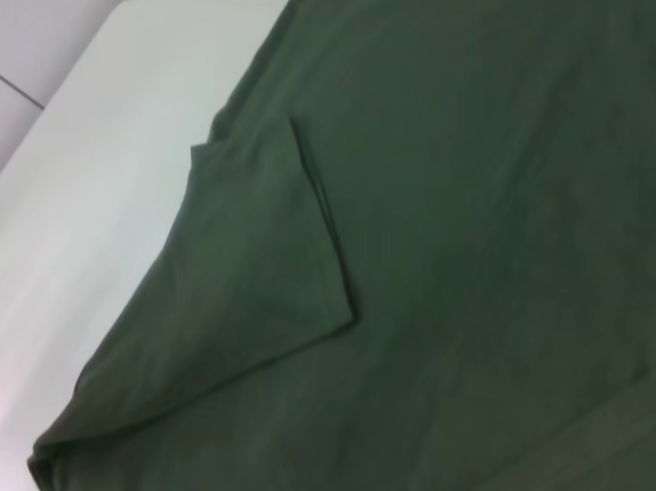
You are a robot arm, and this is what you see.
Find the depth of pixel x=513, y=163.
The depth is 348 millimeters.
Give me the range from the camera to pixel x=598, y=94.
Its depth is about 339 millimeters.
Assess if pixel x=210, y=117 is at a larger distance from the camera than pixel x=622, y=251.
yep
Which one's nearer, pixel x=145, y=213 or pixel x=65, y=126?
Pixel x=145, y=213 is in front.
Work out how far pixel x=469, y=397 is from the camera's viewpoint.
Roughly 303 millimeters.
